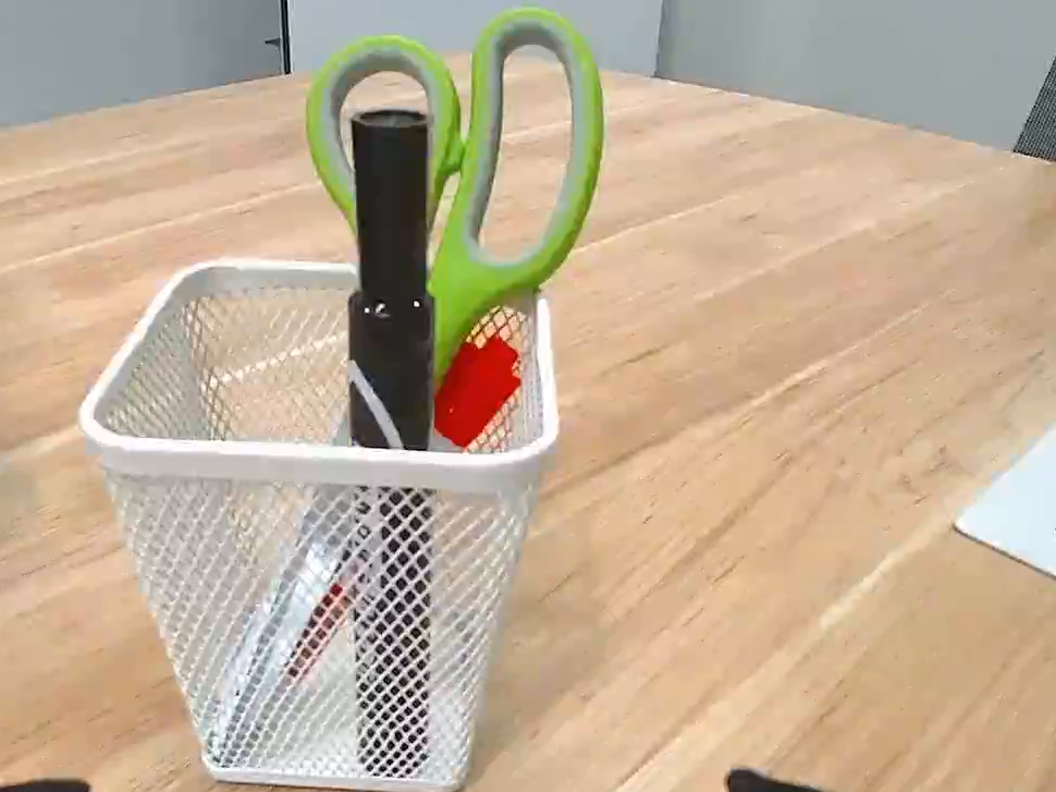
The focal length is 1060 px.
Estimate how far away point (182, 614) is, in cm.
23.3
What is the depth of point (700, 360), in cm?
48.4
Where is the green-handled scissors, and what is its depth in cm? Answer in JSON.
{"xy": [469, 282], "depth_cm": 25.8}
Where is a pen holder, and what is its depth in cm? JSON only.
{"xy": [324, 582], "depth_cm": 22.2}
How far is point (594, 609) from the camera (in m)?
0.334
